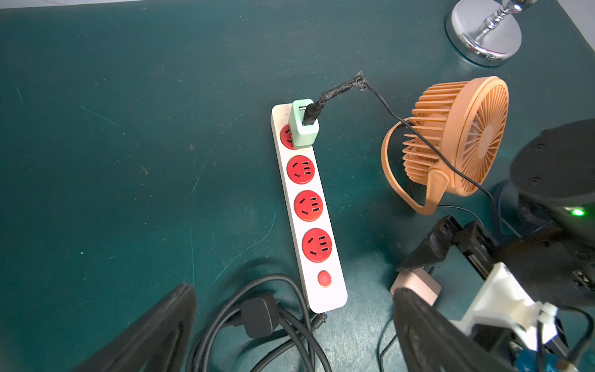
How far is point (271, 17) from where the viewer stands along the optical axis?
14.14 inches

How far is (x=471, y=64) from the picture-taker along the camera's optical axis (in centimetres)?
39.4

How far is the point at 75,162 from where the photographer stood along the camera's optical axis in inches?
10.18

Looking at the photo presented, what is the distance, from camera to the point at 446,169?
225 millimetres

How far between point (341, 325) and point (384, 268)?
86 mm

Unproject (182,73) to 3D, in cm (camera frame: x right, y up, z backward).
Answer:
(-16.6, 15.0, -31.0)

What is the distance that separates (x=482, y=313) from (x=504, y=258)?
5.9 cm

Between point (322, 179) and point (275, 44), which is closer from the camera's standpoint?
point (322, 179)

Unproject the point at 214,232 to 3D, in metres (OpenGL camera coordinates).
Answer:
(-0.099, -0.060, -0.259)

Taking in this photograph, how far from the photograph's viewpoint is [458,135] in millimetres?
212

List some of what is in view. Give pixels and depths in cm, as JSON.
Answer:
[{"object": "cream power strip", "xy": [309, 206], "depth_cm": 25.2}, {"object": "green adapter", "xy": [301, 128], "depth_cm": 23.1}]

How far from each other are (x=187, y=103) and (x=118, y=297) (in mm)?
238

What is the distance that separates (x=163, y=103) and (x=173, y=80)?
1.52 inches

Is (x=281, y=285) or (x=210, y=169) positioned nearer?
(x=281, y=285)

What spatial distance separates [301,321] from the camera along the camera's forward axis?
0.803 ft

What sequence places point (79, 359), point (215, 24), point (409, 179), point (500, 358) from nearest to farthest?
point (500, 358)
point (79, 359)
point (409, 179)
point (215, 24)

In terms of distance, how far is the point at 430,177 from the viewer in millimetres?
241

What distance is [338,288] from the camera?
234mm
